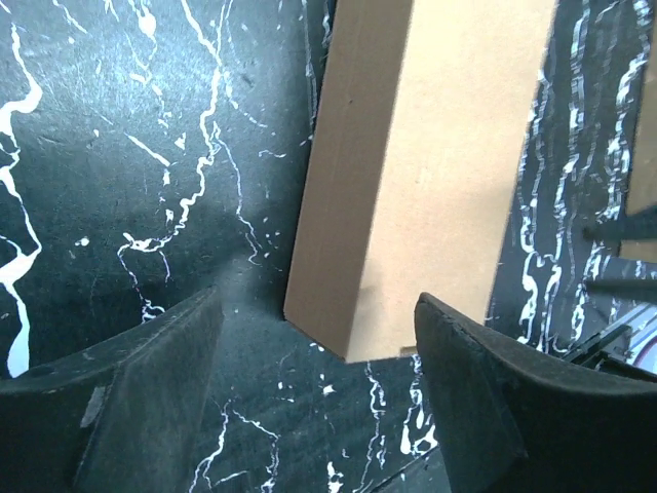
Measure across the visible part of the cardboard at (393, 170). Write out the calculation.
Physical size ≈ 10.2 cm
Edge pixels: (311, 156), (512, 192)
Size in pixels = sqrt((512 - 311)^2 + (192 - 156)^2) = 204 px
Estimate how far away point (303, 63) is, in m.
0.180
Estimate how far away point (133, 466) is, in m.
0.081
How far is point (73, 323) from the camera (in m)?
0.149
